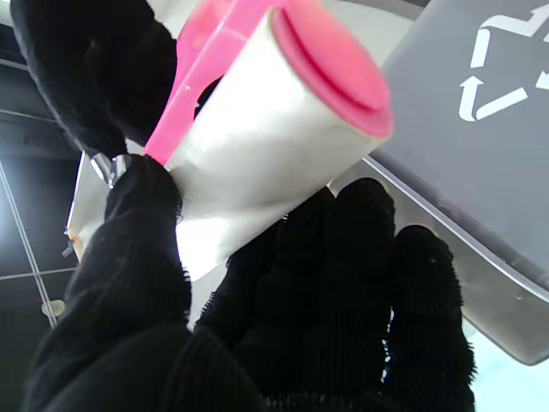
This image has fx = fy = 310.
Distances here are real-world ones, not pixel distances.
The Euclidean distance from the spot at pixel 72,173 to the spot at pixel 51,270 measures 5.1 feet.
Seen from the camera, the spot at pixel 72,173 lies at a depth of 12.2 feet.
Along the camera's viewing axis, the spot at pixel 11,233 is 8.7 feet out.
Looking at the spot at pixel 18,96 and the pink end cap near 331,63, the camera sits closer to the pink end cap near 331,63.
Measured point to point, the spot at pixel 11,233 and the pink end cap near 331,63 are 11.7 feet apart.
The spot at pixel 51,270 has a depth from the camera of 8.7 feet.
